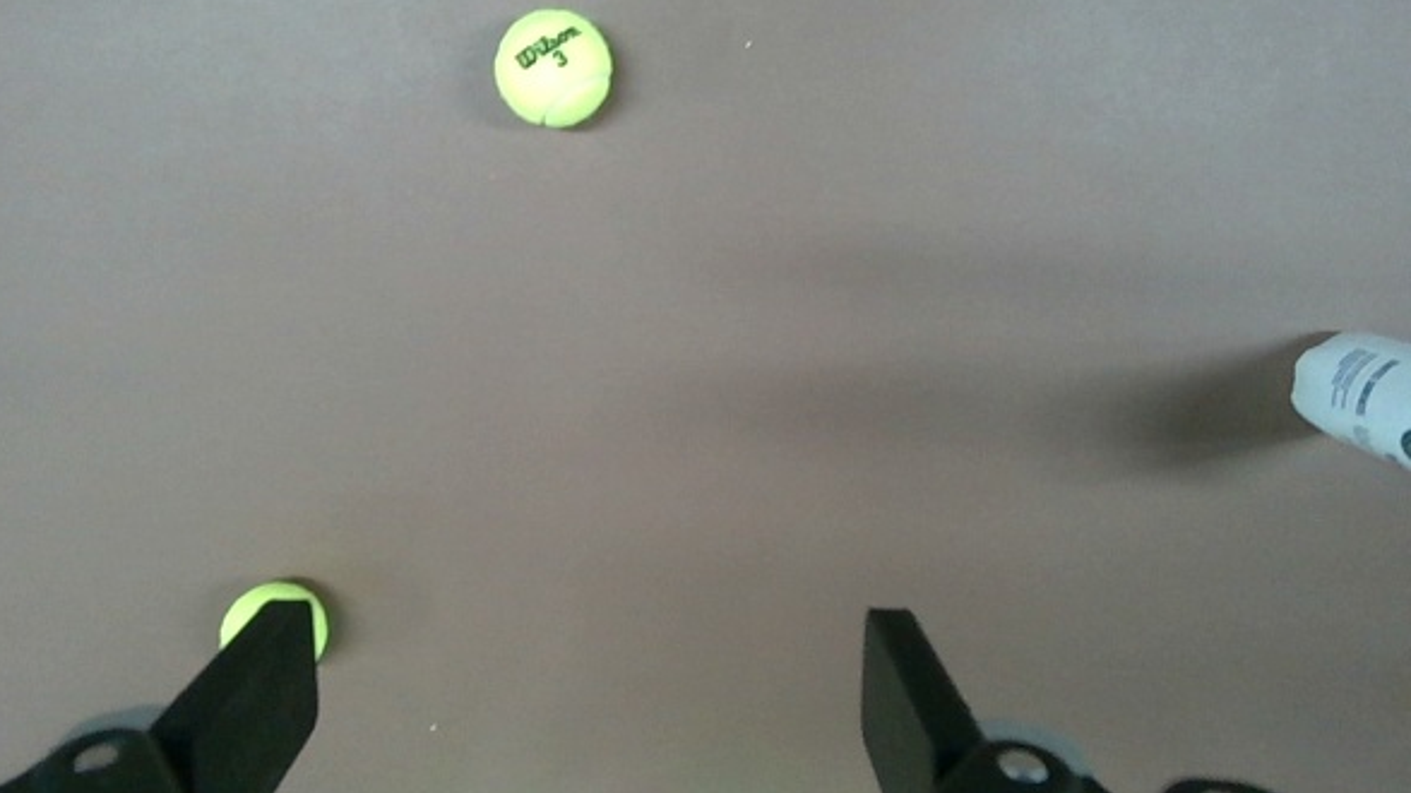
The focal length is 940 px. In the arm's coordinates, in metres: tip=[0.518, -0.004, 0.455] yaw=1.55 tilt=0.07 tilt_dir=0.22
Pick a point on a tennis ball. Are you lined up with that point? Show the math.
Tennis ball: pixel (554, 68)
Where the gripper would land: (623, 295)
Offset right in the image ≈ -0.036 m
Offset up in the image ≈ 0.141 m
Image right, in the arm's axes = (cos(yaw), sin(yaw)) = (cos(1.55), sin(1.55)) = (0.021, 1.000)
Image up, in the arm's axes = (-sin(yaw), cos(yaw)) = (-1.000, 0.021)
Move = offset right · image right + offset up · image up = -0.036 · (0.021, 1.000) + 0.141 · (-1.000, 0.021) = (-0.142, -0.033) m
Goal = tip + move = (0.518, -0.004) + (-0.142, -0.033) = (0.376, -0.037) m
Length of the move = √((-0.142)² + (-0.033)²) = 0.146 m
Lined up (within 0.02 m)? 0.146 ≥ 0.02, so no
